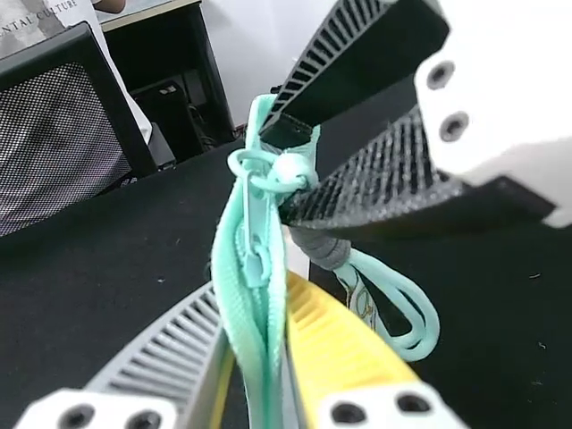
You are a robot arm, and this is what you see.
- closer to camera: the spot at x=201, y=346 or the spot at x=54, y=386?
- That would be the spot at x=201, y=346.
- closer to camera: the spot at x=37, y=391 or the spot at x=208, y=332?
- That would be the spot at x=208, y=332.
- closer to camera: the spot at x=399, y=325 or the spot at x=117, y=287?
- That would be the spot at x=399, y=325.
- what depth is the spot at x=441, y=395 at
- Roughly 269 mm.
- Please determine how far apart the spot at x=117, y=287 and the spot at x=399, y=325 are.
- They're about 266 mm apart.
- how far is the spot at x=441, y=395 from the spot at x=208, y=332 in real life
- Roughly 231 mm.
